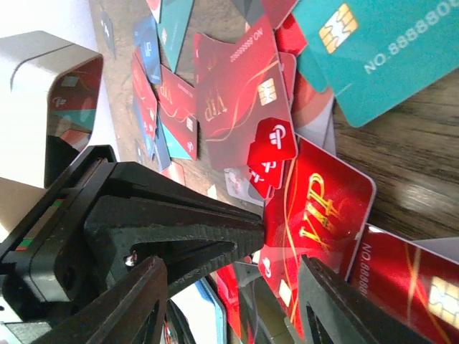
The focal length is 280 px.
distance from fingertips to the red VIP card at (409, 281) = 5.1 centimetres.
